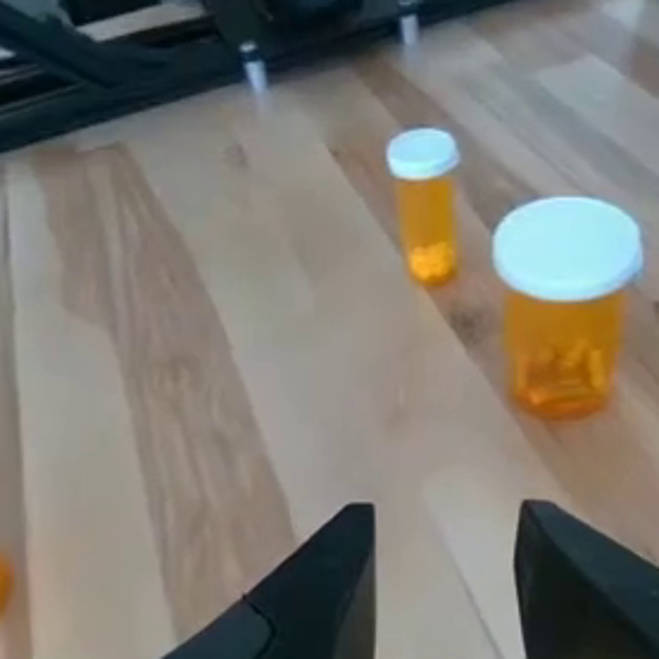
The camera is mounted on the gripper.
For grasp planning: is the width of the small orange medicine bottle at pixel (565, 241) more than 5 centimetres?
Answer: No.
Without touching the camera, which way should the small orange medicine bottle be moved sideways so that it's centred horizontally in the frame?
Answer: left
